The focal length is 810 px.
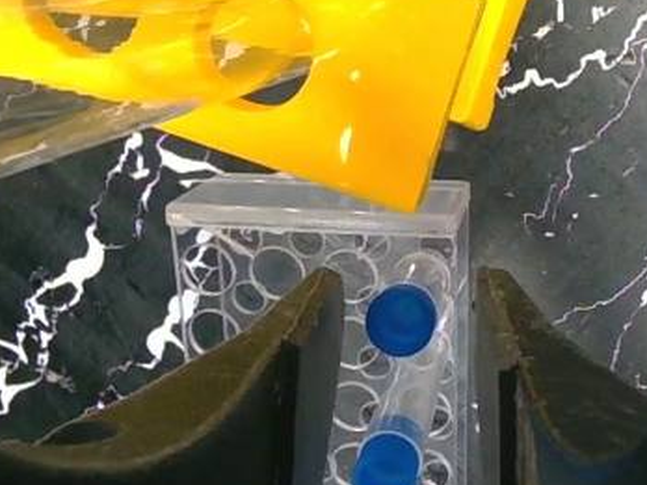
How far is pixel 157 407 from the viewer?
87 mm

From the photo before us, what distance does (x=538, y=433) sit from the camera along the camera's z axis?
70 millimetres

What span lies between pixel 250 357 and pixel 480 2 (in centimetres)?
6.7

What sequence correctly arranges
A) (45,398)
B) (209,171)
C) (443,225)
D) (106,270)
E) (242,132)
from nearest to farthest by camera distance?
(242,132), (443,225), (209,171), (106,270), (45,398)

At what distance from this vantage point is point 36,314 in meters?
0.282

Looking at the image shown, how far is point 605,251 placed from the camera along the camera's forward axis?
22.1 cm

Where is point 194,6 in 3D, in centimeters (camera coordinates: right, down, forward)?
(-1.7, -3.2, 10.9)

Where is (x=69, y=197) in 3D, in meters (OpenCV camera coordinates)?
(-0.077, -0.014, 0.264)

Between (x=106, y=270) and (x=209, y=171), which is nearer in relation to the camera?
(x=209, y=171)

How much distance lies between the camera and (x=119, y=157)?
0.831 feet

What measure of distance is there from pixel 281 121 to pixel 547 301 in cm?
12.2

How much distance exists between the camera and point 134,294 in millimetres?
269

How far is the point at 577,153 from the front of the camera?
21.4cm

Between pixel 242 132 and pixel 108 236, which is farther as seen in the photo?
pixel 108 236

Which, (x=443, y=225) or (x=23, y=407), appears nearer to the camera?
(x=443, y=225)

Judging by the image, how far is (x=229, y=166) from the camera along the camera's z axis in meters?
0.244

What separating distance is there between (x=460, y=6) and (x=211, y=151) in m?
0.132

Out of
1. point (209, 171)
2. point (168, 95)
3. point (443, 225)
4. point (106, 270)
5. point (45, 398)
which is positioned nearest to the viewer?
point (168, 95)

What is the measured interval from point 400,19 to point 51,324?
194mm

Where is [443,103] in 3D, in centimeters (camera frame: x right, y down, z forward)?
(2.0, -2.3, 13.0)

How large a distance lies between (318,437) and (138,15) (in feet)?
0.222

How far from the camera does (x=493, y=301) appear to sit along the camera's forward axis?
0.387ft

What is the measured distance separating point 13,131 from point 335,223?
0.429 feet
